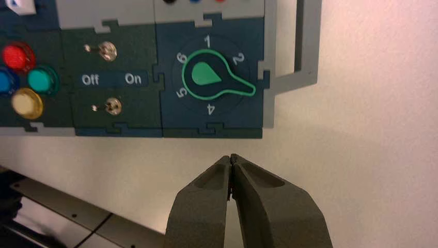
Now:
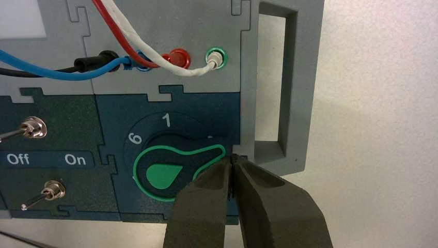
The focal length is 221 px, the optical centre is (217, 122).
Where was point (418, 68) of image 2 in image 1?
[416, 25]
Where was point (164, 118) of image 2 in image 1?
[206, 40]
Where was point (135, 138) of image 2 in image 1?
[181, 58]
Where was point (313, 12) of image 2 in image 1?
out of view
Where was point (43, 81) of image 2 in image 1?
[119, 14]
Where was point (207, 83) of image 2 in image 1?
[239, 10]
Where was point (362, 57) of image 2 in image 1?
[365, 17]
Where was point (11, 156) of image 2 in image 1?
[85, 77]
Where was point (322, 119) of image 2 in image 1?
[333, 74]
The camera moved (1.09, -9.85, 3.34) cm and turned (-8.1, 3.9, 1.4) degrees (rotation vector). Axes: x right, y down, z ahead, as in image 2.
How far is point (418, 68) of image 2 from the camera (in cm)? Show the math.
Same point in image 1: (416, 25)
Lens distortion: small
Corrected for the turn = (416, 25) rotated by (8.1, -3.9, -1.4) degrees = (401, -13)
Disparity in y = -13 - 68 = -81 px
Pixels from centre = -13 - 122 = -135 px
Depth = (focal length * move down - pixels from centre * move ahead) / disparity = (221 * (-9.85) - (-135) * 3.34) / (-81) = (-2176.85 - (-450.9)) / (-81) = -1725.95 / (-81) = 21.3 cm
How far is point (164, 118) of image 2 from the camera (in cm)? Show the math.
Same point in image 1: (206, 40)
Lens distortion: small
Corrected for the turn = (206, 40) rotated by (8.1, -3.9, -1.4) degrees = (187, 2)
Disparity in y = 2 - 118 = -116 px
Pixels from centre = 2 - 122 = -120 px
Depth = (focal length * move down - pixels from centre * move ahead) / disparity = (221 * (-9.85) - (-120) * 3.34) / (-116) = (-2176.85 - (-400.8)) / (-116) = -1776.05 / (-116) = 15.3 cm
